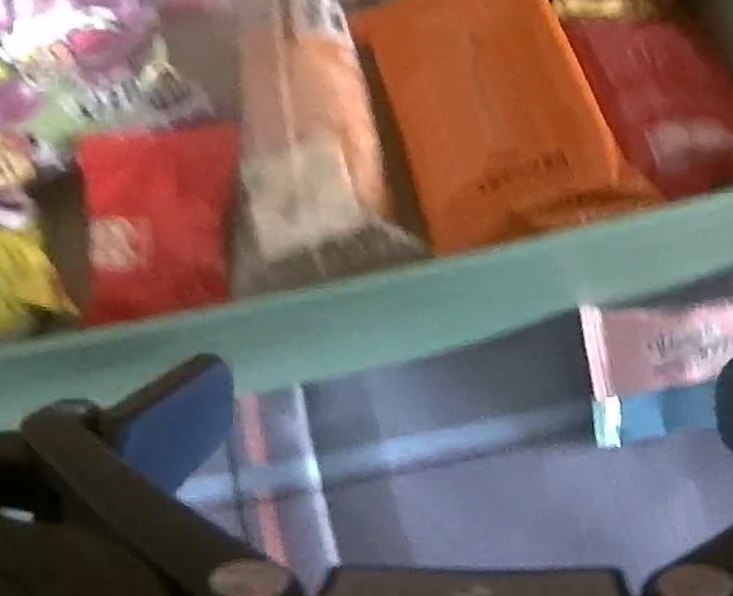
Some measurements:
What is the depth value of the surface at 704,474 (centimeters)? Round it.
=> About 19 centimeters.
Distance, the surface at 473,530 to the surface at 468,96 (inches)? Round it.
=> About 5 inches.
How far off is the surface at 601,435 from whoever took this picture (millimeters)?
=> About 195 millimeters.
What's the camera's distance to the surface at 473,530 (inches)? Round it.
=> About 8 inches.
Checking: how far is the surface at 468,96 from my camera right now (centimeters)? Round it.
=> About 22 centimeters.
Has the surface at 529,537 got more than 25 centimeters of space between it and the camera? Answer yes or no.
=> No.
